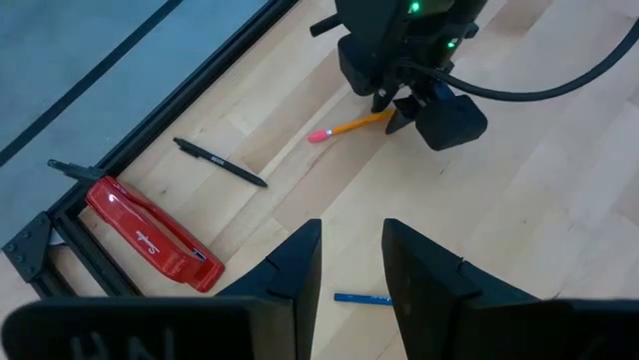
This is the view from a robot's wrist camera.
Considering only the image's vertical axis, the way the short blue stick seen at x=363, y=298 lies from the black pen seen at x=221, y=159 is down.
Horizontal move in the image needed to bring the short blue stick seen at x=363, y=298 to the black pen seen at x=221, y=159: left.
